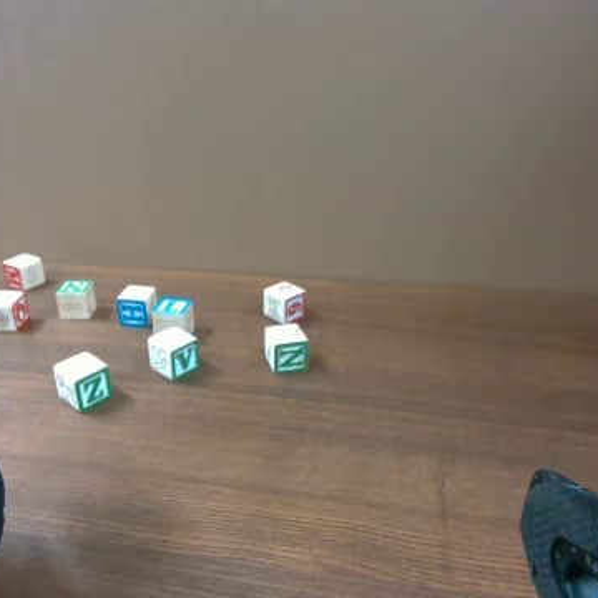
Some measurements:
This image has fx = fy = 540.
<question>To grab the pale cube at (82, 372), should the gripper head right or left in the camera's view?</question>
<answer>Left</answer>
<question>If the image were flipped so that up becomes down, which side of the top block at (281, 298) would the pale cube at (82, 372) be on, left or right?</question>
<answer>Left</answer>
